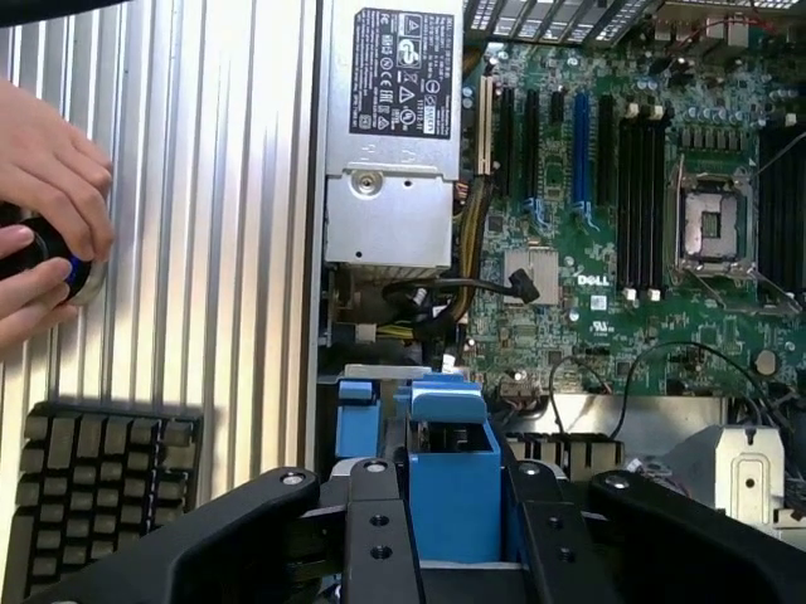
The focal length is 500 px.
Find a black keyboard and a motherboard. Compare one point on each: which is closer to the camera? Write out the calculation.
Black keyboard: at (107, 477), depth: about 36.1 cm
Motherboard: at (625, 144), depth: about 40.7 cm
Depths: 36.1 < 40.7
Answer: black keyboard
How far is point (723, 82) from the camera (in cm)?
41.6
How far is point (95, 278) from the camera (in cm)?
38.4
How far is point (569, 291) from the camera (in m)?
0.405
